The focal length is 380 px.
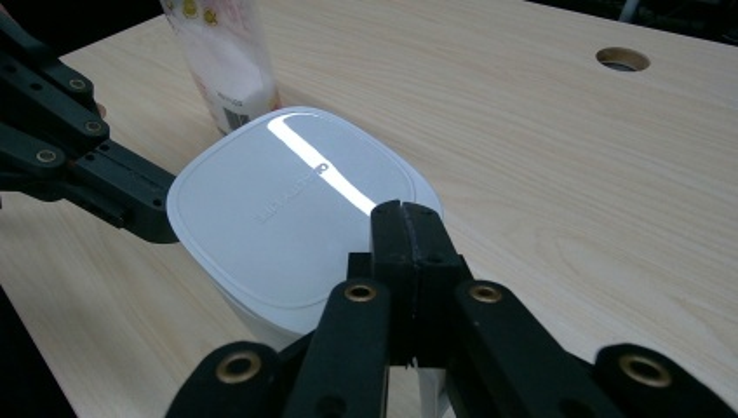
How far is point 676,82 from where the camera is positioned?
1.165 ft

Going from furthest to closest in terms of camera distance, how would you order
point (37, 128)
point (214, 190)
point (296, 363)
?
1. point (37, 128)
2. point (214, 190)
3. point (296, 363)

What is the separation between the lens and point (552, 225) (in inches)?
10.22

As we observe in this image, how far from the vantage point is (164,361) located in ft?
0.705

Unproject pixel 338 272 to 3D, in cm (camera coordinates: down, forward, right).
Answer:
(1.6, 9.8, -0.8)

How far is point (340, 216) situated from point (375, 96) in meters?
0.279

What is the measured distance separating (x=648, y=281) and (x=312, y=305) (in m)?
0.230

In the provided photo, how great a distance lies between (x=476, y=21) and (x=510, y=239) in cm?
32.3

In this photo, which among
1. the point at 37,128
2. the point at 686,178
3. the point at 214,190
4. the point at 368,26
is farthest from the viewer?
the point at 368,26

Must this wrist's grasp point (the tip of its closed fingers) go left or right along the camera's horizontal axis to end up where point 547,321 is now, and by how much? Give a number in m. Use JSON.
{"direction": "right", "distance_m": 0.094}

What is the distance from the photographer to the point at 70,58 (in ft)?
1.530

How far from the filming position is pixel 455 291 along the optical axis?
72 millimetres

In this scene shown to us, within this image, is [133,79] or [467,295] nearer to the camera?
[467,295]

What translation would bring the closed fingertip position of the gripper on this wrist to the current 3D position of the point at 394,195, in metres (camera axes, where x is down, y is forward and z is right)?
(-0.011, 0.011, 0.000)

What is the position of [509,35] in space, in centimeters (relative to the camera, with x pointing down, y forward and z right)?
(-19.8, 43.2, 16.1)

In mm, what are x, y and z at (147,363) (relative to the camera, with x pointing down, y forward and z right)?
(88, 215, -127)

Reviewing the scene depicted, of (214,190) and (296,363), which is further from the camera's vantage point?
(214,190)

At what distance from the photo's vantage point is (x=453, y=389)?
0.073 metres

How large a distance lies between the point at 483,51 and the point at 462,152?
16.9cm

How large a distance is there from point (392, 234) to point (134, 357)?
0.680 ft

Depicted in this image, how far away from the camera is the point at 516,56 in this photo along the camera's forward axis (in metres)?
0.402

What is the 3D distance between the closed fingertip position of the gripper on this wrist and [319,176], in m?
0.034

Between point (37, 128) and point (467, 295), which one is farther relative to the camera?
point (37, 128)

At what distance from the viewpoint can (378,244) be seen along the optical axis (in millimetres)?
83

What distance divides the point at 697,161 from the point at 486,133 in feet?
0.521

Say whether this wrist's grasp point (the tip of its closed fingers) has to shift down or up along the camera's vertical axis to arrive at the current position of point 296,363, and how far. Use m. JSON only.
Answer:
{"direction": "down", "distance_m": 0.019}

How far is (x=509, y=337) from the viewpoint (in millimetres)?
58
